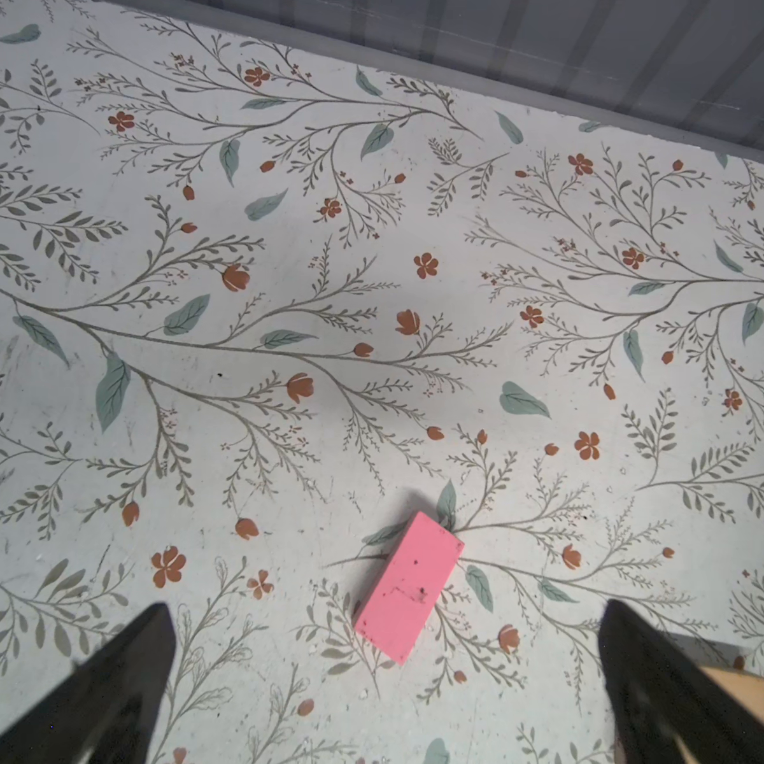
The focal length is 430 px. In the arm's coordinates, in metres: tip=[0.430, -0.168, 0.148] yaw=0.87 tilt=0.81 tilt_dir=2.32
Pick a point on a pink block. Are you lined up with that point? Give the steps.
Pink block: at (404, 598)
Where the gripper would land if lowered vertically: (349, 581)
Gap right in the image ≈ 0.026 m
Gap up in the image ≈ -0.007 m
Image right, in the arm's axes = (cos(yaw), sin(yaw)) = (cos(0.87), sin(0.87)) = (0.645, 0.764)
Image up, in the arm's axes = (-sin(yaw), cos(yaw)) = (-0.764, 0.645)
Move = gap right * image right + gap up * image up = 0.026 * (0.645, 0.764) + (-0.007) * (-0.764, 0.645) = (0.022, 0.015) m
New position = tip + move = (0.430, -0.168) + (0.022, 0.015) = (0.452, -0.153) m
Distance to move = sqrt(0.022^2 + 0.015^2) = 0.027 m
Lined up (within 0.02 m)? 0.027 >= 0.02, so no
